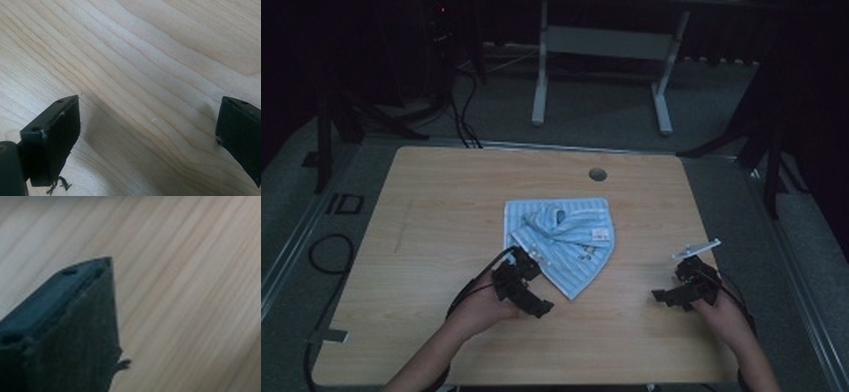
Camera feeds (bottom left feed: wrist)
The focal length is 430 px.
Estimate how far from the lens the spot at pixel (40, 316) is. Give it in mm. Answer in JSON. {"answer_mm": 77}
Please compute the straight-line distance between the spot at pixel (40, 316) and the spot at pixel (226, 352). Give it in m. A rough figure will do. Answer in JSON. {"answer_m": 0.08}
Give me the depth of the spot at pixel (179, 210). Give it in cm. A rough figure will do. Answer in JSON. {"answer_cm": 14}
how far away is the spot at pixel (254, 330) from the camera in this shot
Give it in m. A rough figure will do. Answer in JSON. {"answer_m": 0.14}
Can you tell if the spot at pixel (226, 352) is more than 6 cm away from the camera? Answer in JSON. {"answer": true}
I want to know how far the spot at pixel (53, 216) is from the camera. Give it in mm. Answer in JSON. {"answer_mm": 150}
